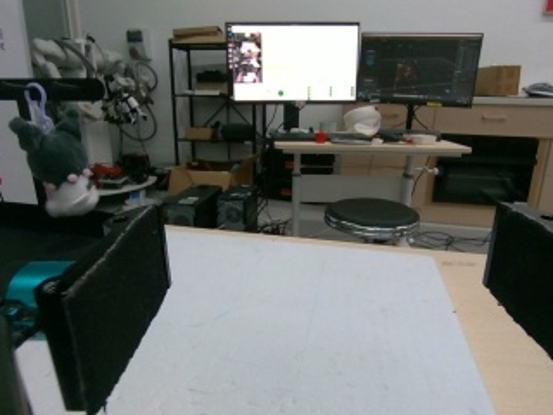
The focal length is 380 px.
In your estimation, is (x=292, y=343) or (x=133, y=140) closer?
(x=292, y=343)

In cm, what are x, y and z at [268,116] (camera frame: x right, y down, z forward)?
(-6.3, -78.7, 325.9)

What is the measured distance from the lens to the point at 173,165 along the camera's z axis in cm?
344.4

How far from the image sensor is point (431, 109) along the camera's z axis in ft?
7.823

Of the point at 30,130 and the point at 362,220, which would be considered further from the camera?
the point at 362,220

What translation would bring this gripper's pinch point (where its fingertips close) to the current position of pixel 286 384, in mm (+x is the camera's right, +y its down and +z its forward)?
(-6, 110, 134)

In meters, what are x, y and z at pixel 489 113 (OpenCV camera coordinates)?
(1.340, -0.591, 2.303)

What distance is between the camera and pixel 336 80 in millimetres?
1747

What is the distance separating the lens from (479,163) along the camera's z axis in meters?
2.460

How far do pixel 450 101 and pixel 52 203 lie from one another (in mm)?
1734

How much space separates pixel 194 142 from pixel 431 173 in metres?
2.049

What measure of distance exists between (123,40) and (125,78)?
50.0 centimetres

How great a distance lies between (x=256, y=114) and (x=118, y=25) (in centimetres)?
145.4

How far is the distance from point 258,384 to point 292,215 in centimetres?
172.6

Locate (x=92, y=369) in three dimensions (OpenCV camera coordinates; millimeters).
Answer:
(-32, 29, 67)

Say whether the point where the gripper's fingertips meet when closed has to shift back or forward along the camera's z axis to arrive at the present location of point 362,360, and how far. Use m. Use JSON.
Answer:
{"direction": "forward", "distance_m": 0.156}

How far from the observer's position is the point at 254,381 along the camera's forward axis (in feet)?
0.814

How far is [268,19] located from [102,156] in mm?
1730

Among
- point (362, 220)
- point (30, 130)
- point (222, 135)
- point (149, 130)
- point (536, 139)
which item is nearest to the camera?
point (30, 130)

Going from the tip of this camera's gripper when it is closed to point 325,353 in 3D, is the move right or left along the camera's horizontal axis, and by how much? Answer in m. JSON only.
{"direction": "right", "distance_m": 0.024}

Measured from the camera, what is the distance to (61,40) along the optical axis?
2599mm

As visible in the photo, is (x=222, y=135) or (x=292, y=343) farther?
(x=222, y=135)

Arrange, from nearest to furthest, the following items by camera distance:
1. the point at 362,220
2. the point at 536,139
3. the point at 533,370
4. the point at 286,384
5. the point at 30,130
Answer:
the point at 286,384, the point at 533,370, the point at 30,130, the point at 362,220, the point at 536,139

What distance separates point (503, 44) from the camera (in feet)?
8.514

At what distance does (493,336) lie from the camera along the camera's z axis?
0.315 meters

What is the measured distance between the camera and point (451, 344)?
286 millimetres

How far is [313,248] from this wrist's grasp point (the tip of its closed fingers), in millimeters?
360
